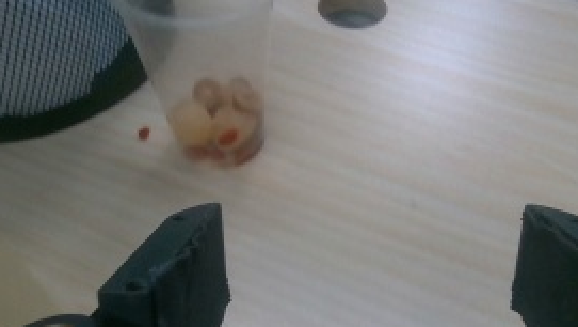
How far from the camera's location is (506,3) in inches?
13.43

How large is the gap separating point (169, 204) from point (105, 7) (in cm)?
10.9

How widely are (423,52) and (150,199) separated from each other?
0.20m

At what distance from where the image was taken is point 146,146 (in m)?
0.27

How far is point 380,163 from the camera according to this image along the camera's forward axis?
252 mm

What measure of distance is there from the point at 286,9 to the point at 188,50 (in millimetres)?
162

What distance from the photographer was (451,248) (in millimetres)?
218

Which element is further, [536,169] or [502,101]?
[502,101]

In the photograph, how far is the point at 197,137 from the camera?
23.7 cm

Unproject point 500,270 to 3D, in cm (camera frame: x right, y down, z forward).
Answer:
(10.1, 5.1, 21.0)

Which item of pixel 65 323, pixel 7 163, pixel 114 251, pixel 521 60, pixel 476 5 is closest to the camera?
pixel 65 323

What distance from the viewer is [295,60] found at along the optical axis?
30.5 cm

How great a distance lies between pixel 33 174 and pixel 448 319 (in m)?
0.22

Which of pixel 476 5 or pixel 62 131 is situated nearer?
pixel 62 131

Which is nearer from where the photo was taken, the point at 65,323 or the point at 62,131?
the point at 65,323

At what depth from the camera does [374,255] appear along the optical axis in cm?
21.8

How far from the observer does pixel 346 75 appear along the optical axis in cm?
29.6

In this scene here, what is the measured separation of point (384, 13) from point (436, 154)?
13.2 centimetres

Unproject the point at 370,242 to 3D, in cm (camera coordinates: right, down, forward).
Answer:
(4.0, 3.9, 22.2)

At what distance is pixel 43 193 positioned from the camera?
0.25 m

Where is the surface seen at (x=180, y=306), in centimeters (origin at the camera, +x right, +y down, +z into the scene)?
(-1.7, 2.3, 7.4)

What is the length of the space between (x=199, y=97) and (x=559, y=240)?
0.556ft

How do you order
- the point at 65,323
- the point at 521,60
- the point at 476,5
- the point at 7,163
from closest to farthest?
1. the point at 65,323
2. the point at 7,163
3. the point at 521,60
4. the point at 476,5
